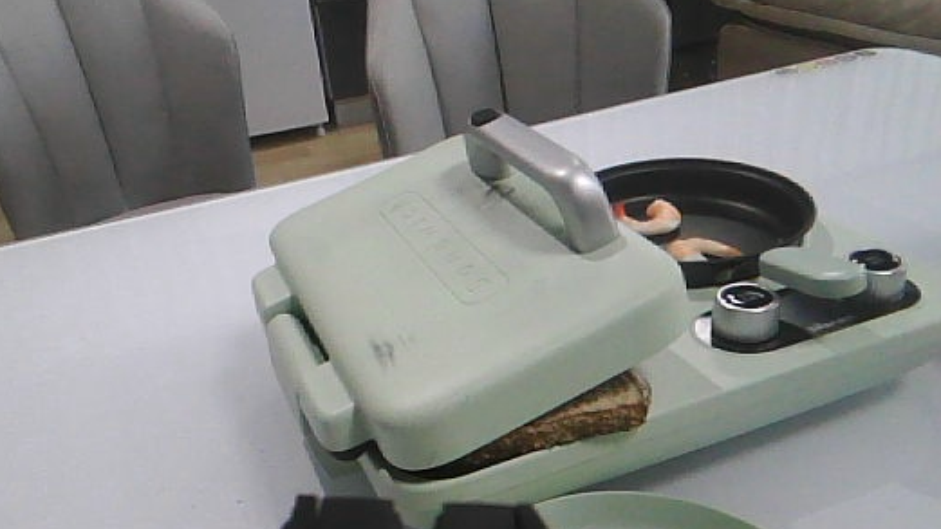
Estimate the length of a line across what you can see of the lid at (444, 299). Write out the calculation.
Actual size ~ 18.6 cm
Edge pixels: (285, 384), (609, 213)
Size in the image = sqrt((609 - 285)**2 + (384 - 213)**2) = 366 px
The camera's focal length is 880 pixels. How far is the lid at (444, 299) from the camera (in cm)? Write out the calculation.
Distance from the camera = focal length * actual size / size in the image = 880 * 18.6 / 366 = 44.7 cm
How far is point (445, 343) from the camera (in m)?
0.415
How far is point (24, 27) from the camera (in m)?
1.539
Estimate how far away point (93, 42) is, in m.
1.607
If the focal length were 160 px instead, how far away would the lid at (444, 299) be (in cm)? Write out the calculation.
Distance from the camera = focal length * actual size / size in the image = 160 * 18.6 / 366 = 8.1 cm
